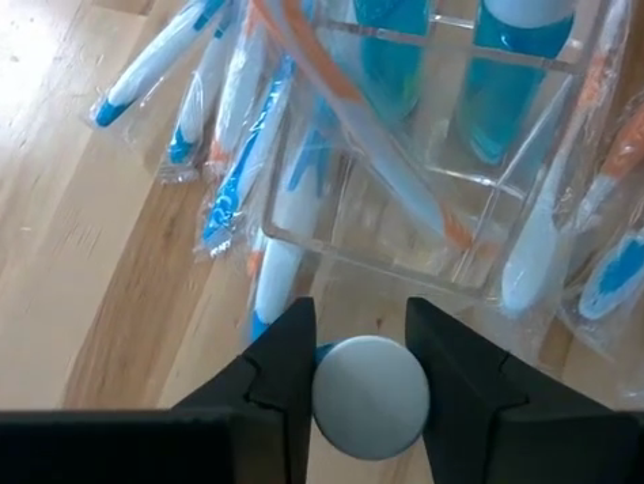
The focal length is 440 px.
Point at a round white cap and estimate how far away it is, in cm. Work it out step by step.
Location: (328, 394)
Edges: (370, 336), (370, 460)
Apparent size = 460 - 336 = 124 px
Physical size: about 2.2 cm
Depth = focal length * physical size / apparent size = 440 * 2.2 / 124 = 7.8 cm
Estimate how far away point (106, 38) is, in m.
0.23
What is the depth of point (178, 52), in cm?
19.9
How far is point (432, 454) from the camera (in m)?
0.08
